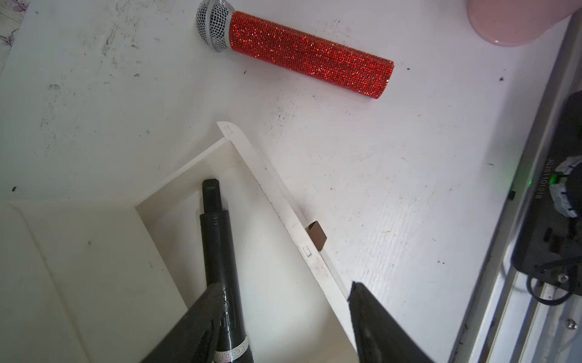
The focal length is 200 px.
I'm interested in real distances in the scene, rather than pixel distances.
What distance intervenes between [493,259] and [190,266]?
1.178 ft

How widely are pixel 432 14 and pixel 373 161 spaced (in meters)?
0.186

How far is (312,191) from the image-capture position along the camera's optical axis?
0.254 m

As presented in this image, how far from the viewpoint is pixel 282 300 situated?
0.246 metres

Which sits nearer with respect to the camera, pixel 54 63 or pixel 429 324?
pixel 429 324

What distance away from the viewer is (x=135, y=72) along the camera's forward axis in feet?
0.943

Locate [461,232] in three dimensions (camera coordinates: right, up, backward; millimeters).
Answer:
(201, -58, -236)

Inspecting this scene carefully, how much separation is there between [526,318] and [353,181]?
9.18 inches

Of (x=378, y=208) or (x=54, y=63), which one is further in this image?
(x=54, y=63)

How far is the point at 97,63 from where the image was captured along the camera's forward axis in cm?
29.4

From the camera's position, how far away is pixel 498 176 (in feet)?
0.773

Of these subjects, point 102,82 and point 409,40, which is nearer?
point 409,40

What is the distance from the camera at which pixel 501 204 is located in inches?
9.21

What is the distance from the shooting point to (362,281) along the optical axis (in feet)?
0.797

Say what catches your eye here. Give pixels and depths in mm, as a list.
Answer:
- pulled-out white drawer (282, 204): 182 mm
- black microphone (217, 252): 222 mm

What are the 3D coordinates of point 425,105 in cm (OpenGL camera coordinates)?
(16.7, 8.4, -24.7)

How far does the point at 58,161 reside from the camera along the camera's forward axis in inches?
11.44

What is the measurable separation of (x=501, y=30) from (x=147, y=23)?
451mm
